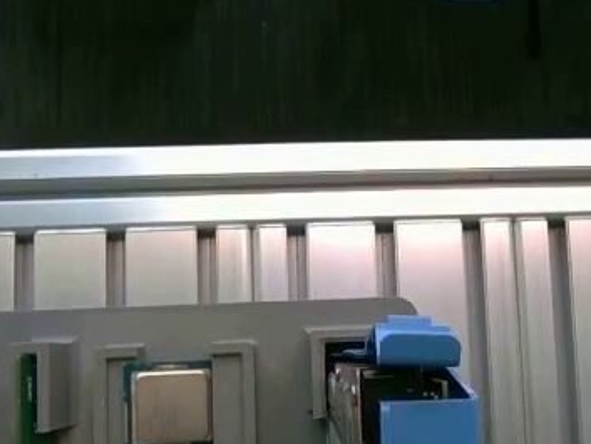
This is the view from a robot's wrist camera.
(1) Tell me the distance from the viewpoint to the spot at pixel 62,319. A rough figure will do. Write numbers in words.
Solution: two hundred eighty-three millimetres
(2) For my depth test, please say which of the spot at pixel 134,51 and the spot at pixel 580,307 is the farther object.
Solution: the spot at pixel 134,51
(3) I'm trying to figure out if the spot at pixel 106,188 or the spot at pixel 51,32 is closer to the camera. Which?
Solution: the spot at pixel 106,188
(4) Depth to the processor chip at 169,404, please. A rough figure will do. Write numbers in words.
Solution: two hundred sixty-six millimetres
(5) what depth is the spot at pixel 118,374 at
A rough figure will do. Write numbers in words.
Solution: two hundred seventy millimetres
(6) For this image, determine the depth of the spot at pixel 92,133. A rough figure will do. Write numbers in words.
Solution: one thousand one hundred seventy millimetres
